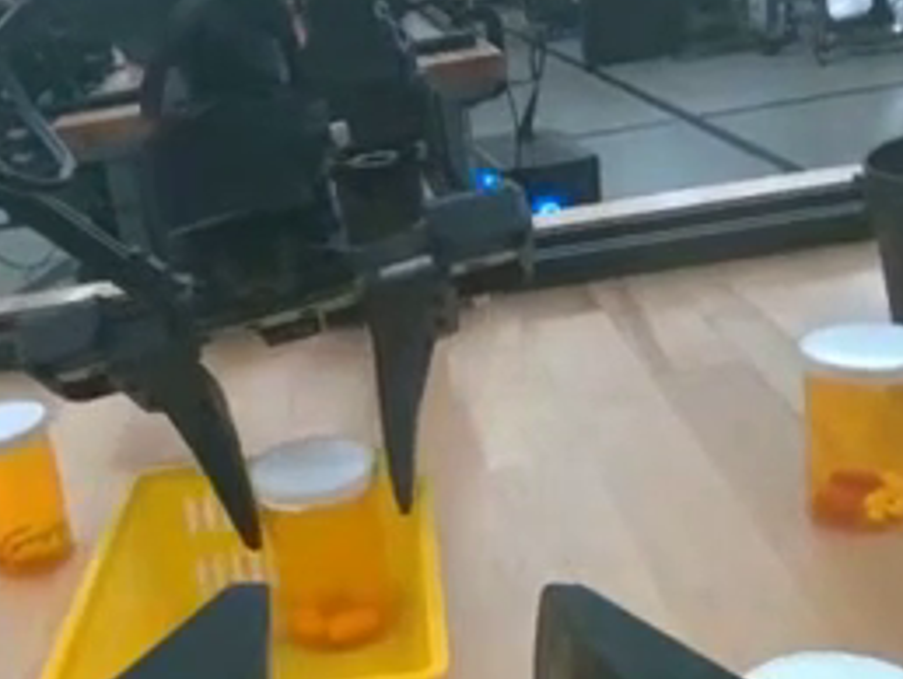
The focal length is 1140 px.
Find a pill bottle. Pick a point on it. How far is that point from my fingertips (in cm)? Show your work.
Where the fingertips would meet: pixel (420, 660), depth: about 10.9 cm
Pill bottle: pixel (334, 547), depth: about 38.7 cm
Forward = object depth - fingertip depth = 38.7 - 10.9 = 27.8 cm
Right of the fingertips: about -0.2 cm
Down from the fingertips: about 0.9 cm
Distance = sqrt(forward^2 + right^2 + down^2) = sqrt(27.8^2 + (-0.2)^2 + 0.9^2) = 27.8 cm
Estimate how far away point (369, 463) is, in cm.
39.0
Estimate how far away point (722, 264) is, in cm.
72.4
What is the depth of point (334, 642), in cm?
40.1
